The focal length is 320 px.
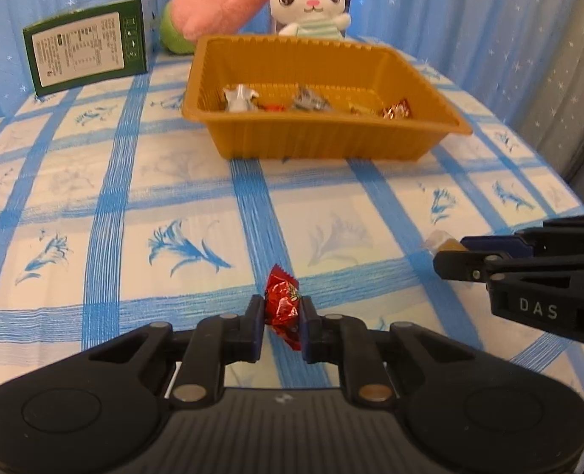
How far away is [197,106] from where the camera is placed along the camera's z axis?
231mm

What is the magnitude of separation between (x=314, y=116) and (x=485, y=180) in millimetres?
235

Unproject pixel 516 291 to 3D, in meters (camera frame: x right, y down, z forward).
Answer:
(0.102, 0.026, 0.116)

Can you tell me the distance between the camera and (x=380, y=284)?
22.2cm

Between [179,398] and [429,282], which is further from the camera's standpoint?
[429,282]

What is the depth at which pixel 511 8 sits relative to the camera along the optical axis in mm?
583

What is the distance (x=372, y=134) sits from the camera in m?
0.274

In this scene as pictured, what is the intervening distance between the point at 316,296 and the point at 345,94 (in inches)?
12.24

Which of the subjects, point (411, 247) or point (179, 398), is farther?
point (411, 247)

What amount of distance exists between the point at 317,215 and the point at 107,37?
41.6cm

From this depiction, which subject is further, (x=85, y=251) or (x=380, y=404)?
(x=85, y=251)

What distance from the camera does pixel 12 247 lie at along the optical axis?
7.65 inches

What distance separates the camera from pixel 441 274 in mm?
194

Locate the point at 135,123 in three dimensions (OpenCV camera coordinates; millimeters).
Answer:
(-180, -130, 317)

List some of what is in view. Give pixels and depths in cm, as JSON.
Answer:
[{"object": "tray", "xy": [335, 144], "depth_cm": 28.6}, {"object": "red candy", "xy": [283, 310], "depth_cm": 15.2}]

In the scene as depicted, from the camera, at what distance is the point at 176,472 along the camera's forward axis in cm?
3.9

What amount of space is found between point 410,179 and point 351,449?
297 mm

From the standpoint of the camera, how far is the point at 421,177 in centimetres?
31.1
